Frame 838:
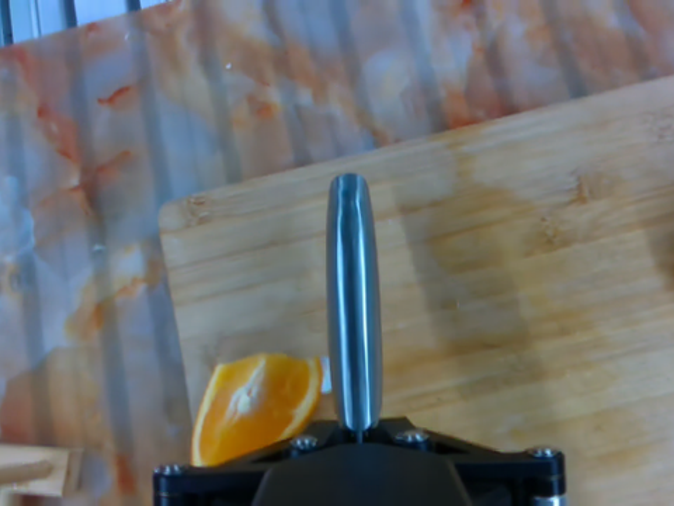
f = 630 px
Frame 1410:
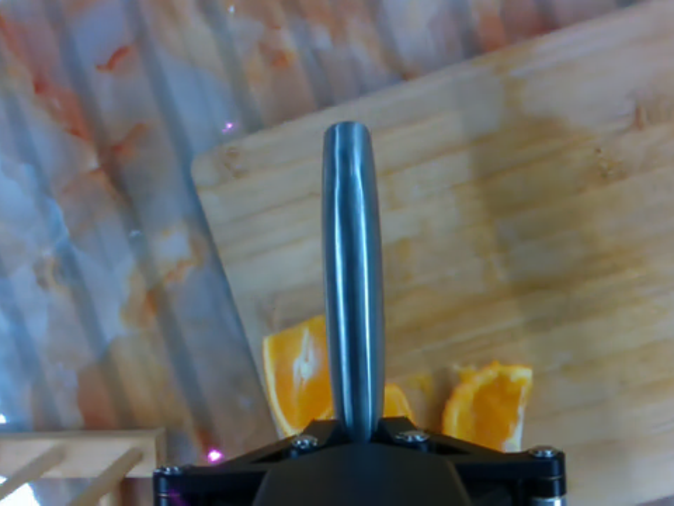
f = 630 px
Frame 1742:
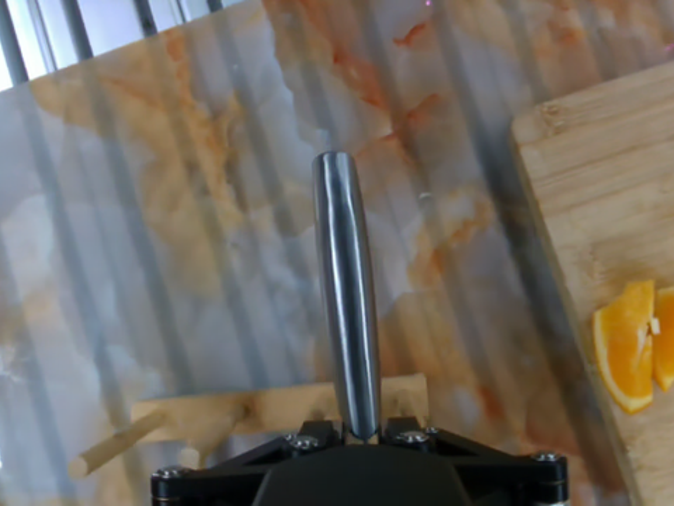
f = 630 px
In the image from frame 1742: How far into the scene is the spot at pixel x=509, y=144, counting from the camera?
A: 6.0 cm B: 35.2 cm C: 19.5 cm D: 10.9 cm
B: 35.2 cm
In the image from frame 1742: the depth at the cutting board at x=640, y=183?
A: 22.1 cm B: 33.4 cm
B: 33.4 cm
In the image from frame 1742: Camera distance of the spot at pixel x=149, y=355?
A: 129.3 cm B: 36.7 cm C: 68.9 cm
B: 36.7 cm
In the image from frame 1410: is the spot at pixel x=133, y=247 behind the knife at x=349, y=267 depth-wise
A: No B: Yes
B: Yes
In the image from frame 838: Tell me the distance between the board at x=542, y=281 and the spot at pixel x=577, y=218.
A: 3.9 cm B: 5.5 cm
A: 3.9 cm
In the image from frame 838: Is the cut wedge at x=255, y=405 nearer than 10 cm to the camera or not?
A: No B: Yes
A: No
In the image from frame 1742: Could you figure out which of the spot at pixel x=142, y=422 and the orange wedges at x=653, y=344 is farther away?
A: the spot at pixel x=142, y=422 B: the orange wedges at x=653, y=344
A: the spot at pixel x=142, y=422
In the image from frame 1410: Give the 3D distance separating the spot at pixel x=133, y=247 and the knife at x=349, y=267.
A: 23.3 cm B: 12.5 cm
A: 23.3 cm
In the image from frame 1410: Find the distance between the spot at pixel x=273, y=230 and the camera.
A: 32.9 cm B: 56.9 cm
A: 32.9 cm
